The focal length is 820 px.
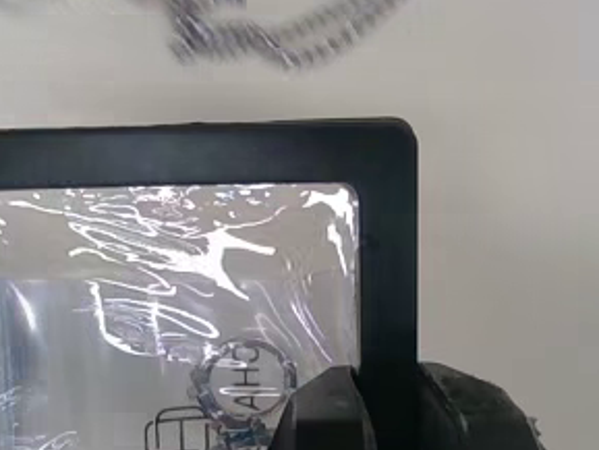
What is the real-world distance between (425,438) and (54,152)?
54mm

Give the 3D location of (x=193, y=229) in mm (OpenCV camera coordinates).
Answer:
(-13, 1, 104)

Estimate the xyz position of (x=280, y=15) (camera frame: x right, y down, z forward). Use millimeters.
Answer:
(-4, -44, 180)

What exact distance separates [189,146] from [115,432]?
38 mm

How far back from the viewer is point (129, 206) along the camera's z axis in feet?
0.344

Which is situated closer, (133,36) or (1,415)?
(1,415)

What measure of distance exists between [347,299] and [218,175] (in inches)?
0.88

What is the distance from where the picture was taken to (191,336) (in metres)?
0.103

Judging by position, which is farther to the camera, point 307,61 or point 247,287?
point 307,61

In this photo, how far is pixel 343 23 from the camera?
17.8 cm

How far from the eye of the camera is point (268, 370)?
4.05 inches

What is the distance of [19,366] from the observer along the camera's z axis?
10.3 cm

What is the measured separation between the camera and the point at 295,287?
0.102 meters

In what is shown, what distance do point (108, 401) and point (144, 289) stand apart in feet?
0.050

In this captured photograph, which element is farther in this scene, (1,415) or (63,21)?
(63,21)

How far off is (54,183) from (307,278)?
32mm

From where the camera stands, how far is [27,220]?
0.105 m

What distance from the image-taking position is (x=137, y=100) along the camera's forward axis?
0.185 metres

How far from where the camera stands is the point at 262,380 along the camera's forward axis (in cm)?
10.3

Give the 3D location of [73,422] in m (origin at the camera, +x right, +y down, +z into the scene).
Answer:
(-0.029, 0.025, 0.104)

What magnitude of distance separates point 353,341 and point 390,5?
0.096 metres
